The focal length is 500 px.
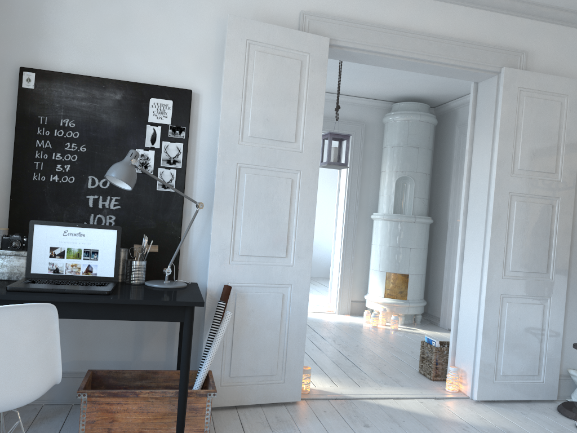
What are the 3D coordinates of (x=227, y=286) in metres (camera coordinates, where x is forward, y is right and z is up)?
(2.92, -0.35, -0.36)

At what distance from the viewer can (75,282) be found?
8.24 ft

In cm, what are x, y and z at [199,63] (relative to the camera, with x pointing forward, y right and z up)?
(307, -55, 100)

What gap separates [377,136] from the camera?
6584mm

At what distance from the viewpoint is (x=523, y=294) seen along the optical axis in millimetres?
3547

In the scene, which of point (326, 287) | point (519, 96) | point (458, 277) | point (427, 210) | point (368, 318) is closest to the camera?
point (519, 96)

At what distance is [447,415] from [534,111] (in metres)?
2.17

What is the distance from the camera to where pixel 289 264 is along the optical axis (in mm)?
3139

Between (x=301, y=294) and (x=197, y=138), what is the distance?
117cm

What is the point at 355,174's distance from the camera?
255 inches

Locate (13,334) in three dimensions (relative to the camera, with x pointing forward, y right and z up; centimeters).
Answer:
(170, -93, -37)

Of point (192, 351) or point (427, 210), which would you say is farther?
point (427, 210)

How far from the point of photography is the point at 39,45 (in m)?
2.86

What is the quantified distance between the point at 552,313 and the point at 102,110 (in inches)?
131

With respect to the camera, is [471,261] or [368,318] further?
[368,318]

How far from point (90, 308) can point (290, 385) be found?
4.69 ft

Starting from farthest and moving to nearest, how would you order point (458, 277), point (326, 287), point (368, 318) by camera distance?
point (326, 287) > point (368, 318) > point (458, 277)

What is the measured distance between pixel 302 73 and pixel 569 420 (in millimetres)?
2863

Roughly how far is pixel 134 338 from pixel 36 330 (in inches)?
51.3

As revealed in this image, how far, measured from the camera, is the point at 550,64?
143 inches

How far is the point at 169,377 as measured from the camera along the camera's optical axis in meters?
2.78

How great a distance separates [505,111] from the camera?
3.47 metres

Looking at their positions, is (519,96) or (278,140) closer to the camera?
(278,140)
